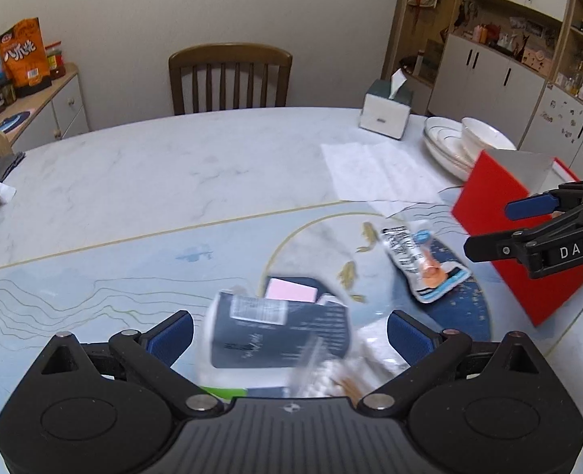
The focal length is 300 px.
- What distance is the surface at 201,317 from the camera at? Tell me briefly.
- The camera depth at the surface at 201,317 is 0.244 metres.
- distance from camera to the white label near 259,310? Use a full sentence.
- From the lens, the white label near 259,310 is about 0.177 metres away.
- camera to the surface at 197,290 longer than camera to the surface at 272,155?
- no
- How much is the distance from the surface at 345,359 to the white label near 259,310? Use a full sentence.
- Taking depth into account, the surface at 345,359 and the white label near 259,310 are 0.067 metres apart.
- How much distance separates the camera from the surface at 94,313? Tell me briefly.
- The surface at 94,313 sits 0.229 metres from the camera.
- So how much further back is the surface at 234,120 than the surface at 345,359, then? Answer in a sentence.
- The depth of the surface at 234,120 minus the depth of the surface at 345,359 comes out to 0.320 metres.
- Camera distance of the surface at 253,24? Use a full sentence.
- Looking through the camera, the surface at 253,24 is about 0.911 metres away.
